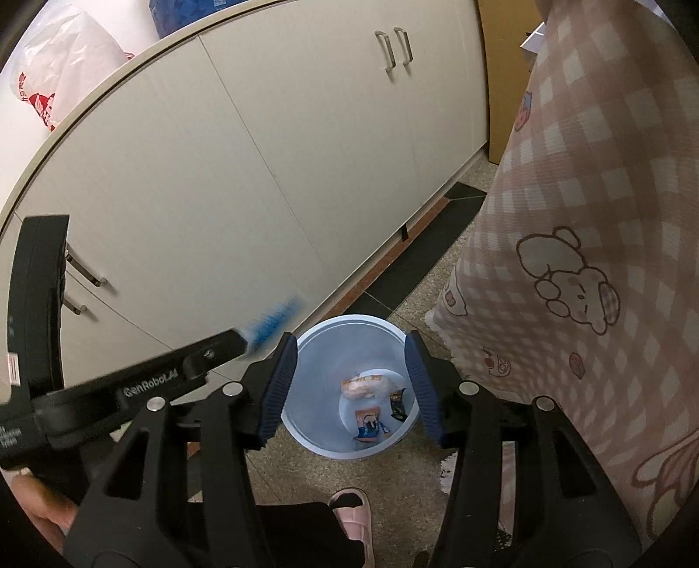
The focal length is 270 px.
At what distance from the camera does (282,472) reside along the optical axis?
1.770 feet

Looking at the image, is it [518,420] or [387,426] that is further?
[387,426]

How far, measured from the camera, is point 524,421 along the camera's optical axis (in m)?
0.060

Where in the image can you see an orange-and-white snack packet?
(367, 385)

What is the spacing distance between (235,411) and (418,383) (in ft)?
0.213

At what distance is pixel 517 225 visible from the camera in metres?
0.128

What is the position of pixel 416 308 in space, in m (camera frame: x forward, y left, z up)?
(0.727, -0.180, -0.108)

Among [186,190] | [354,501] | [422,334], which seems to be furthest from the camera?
[422,334]

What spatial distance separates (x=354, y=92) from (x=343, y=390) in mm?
657

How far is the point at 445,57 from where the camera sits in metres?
0.555

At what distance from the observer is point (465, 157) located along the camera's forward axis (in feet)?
2.944

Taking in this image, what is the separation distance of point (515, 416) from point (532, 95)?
0.138 meters

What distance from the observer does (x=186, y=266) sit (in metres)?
0.406

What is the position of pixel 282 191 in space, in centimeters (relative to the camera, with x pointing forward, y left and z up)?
(47.6, 12.7, 14.5)

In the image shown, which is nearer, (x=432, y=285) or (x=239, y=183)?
(x=239, y=183)

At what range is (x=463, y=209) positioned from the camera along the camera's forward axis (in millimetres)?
889

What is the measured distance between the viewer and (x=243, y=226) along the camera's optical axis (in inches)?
17.86

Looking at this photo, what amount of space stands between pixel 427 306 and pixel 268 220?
47.5 cm
